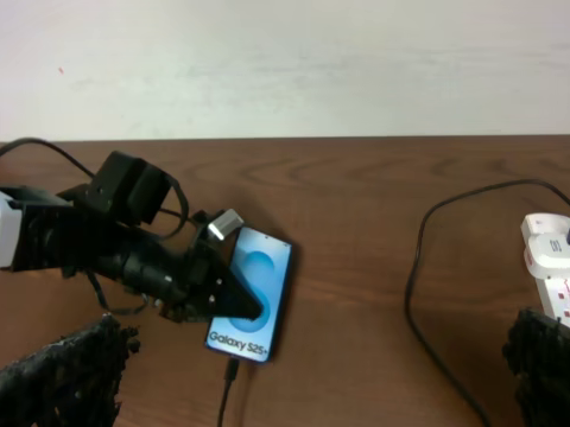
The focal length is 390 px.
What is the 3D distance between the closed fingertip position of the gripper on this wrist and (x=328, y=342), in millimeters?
385

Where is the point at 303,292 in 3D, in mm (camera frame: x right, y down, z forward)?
(25, 105, 512)

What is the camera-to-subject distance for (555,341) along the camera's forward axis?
7.4 cm

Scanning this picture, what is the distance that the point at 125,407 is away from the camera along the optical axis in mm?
456

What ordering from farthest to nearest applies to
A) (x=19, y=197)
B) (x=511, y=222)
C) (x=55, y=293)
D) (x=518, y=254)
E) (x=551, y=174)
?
1. (x=55, y=293)
2. (x=551, y=174)
3. (x=511, y=222)
4. (x=518, y=254)
5. (x=19, y=197)

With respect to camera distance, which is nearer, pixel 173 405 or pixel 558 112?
pixel 173 405

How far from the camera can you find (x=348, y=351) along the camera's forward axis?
1.460 feet

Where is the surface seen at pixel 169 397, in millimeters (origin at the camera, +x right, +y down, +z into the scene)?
(-133, 214, 453)

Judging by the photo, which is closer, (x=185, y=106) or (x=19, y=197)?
(x=19, y=197)

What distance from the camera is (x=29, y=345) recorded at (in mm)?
545

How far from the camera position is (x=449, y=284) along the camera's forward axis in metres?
0.474

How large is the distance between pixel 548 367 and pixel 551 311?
418 millimetres

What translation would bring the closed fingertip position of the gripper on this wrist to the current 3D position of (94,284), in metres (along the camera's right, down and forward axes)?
(-0.195, 0.036, 0.301)

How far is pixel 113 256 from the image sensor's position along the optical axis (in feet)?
1.272

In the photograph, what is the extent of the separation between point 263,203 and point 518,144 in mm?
437

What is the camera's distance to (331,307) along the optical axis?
488mm

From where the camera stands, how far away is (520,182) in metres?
0.559

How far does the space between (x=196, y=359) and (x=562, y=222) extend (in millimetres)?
494

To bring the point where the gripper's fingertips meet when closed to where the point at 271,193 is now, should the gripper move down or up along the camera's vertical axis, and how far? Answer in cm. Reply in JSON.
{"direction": "up", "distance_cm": 6.8}

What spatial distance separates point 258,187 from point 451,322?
376 mm

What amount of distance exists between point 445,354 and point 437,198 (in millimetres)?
243

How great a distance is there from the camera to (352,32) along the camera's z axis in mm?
571

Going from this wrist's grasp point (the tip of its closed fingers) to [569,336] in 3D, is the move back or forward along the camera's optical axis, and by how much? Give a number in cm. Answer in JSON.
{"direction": "back", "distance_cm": 2.3}

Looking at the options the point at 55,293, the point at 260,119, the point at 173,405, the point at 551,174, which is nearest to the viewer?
the point at 173,405

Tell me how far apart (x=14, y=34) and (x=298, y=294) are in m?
0.684

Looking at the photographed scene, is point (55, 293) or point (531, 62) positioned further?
point (55, 293)

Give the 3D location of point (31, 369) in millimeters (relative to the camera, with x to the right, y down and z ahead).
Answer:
(-46, 28, 72)
